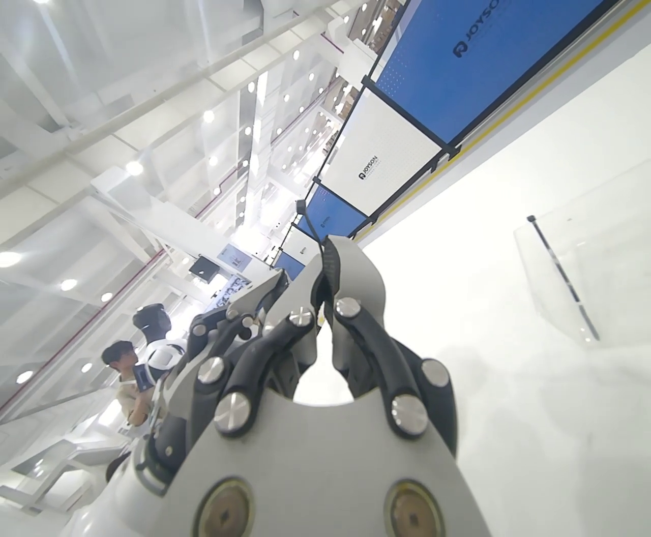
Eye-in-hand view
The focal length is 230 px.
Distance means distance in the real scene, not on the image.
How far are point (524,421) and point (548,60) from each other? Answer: 2.33 meters.
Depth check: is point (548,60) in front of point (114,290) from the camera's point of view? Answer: Yes.
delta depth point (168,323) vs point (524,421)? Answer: 1.26 meters.
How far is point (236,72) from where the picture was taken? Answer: 3.96 meters.
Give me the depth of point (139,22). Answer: 2.92 meters.
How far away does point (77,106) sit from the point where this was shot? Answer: 2.92 meters.
